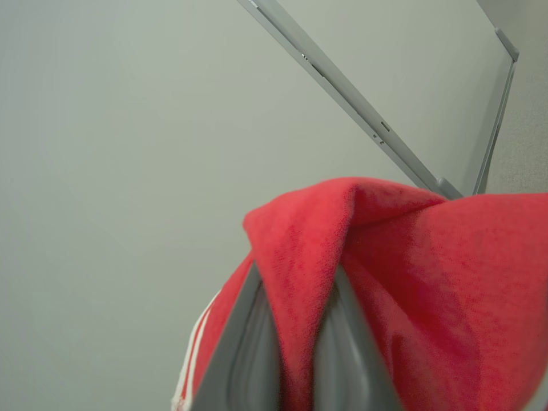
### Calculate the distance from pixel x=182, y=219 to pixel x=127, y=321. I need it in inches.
~6.7 in

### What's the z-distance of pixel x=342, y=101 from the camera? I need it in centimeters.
~65.8 cm

